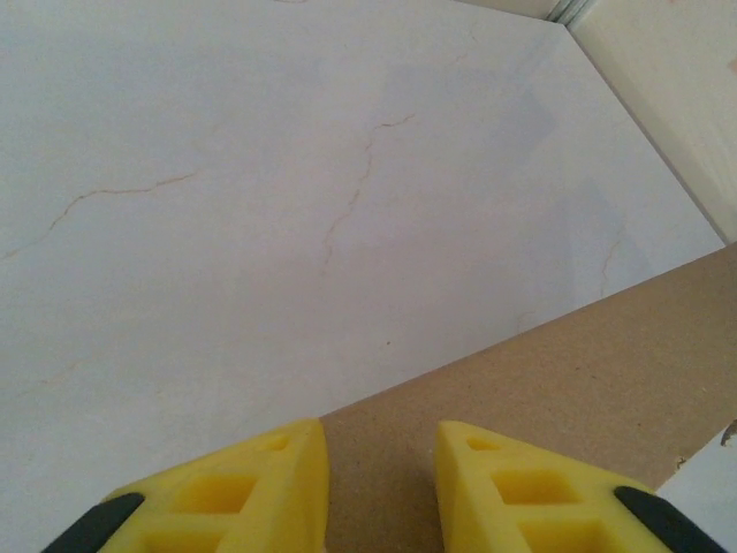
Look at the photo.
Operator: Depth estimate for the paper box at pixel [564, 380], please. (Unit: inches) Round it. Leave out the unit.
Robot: 5
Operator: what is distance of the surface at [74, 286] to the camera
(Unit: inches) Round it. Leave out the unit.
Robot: 10
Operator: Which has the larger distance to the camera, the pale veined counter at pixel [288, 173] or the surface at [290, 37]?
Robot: surface at [290, 37]
